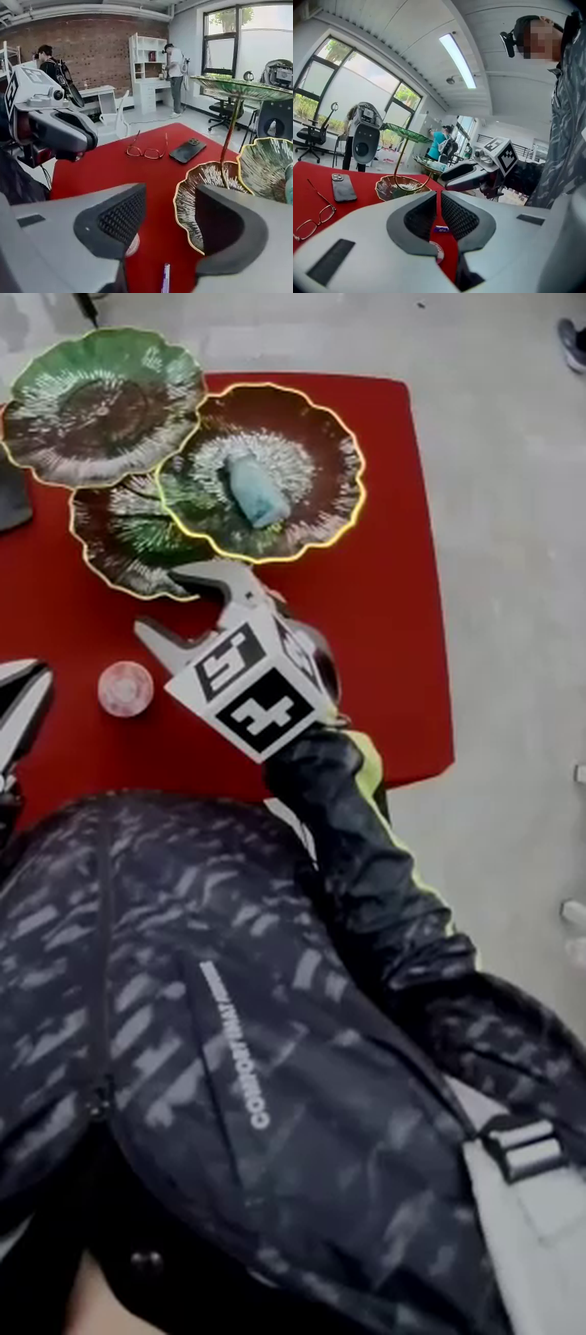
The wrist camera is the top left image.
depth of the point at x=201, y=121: 8ft
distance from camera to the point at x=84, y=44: 7ft
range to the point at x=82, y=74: 8ft
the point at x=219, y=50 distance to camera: 7ft
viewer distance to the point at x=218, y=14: 5ft
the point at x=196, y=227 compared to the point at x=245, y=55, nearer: the point at x=196, y=227
